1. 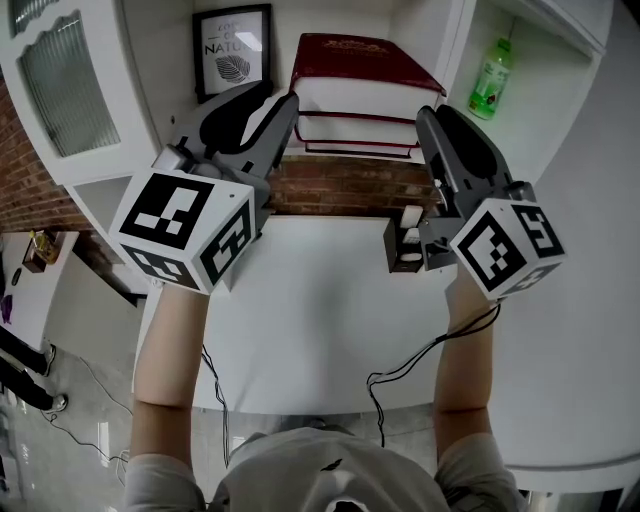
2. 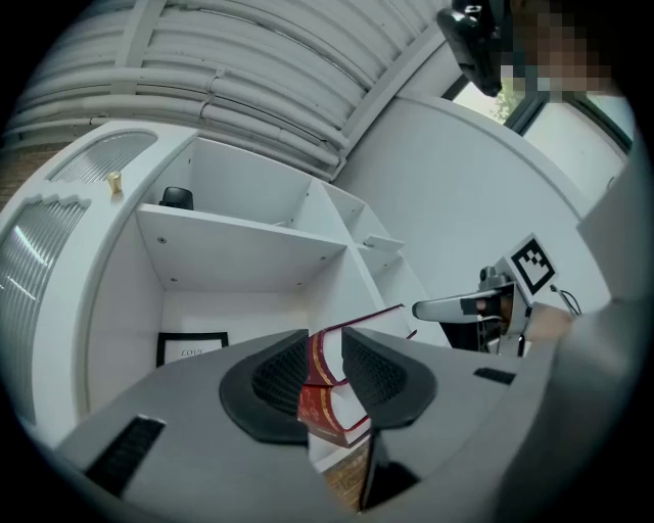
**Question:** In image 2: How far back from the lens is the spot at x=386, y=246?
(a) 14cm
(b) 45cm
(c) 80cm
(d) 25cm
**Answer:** (b)

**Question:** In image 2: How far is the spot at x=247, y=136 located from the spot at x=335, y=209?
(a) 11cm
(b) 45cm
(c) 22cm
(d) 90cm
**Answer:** (d)

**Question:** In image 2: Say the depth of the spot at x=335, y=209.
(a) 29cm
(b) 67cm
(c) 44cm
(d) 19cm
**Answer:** (c)

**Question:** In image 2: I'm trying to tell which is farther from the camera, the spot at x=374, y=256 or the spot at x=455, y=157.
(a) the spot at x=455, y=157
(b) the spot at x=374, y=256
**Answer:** (a)

